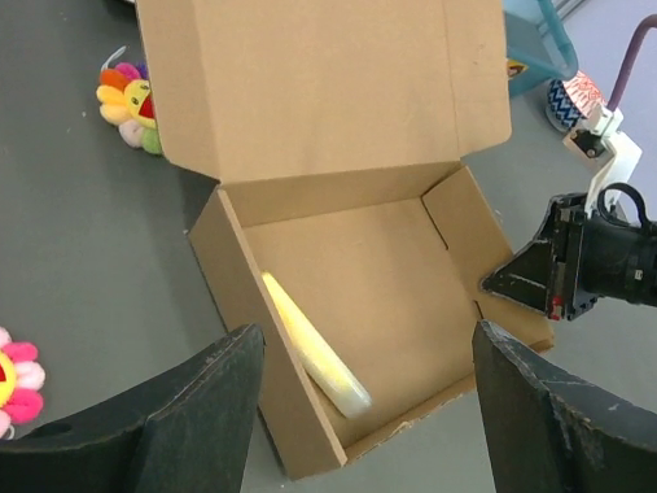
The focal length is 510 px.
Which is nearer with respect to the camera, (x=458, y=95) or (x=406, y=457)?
(x=406, y=457)

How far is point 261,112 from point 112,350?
0.169m

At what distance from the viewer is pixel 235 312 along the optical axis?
1.083 feet

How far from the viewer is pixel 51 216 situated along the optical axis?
32.4 centimetres

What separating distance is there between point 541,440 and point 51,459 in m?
0.076

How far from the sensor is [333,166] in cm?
35.3

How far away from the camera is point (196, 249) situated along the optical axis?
1.170 feet

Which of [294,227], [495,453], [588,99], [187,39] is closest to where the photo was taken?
[495,453]

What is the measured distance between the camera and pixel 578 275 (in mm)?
375

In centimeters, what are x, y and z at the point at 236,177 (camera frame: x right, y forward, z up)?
(-5.4, 30.6, 4.1)

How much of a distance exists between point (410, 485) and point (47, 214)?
1.019ft

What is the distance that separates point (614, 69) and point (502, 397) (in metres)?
0.922

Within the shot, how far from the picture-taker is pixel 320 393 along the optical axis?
14.10 inches

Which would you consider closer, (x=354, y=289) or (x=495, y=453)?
(x=495, y=453)

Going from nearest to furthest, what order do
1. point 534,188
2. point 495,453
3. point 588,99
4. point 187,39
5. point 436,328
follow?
point 495,453
point 187,39
point 436,328
point 534,188
point 588,99

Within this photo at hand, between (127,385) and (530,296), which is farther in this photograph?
(530,296)

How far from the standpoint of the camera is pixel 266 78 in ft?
1.039

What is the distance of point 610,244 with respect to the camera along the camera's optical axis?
0.361 metres

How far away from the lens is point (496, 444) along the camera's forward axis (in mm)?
118

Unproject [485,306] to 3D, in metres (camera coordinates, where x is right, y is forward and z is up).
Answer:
(0.152, 0.481, -0.059)

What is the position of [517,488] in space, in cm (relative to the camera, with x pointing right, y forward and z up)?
(3.9, 10.1, -5.0)

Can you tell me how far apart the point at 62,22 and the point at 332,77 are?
0.680ft
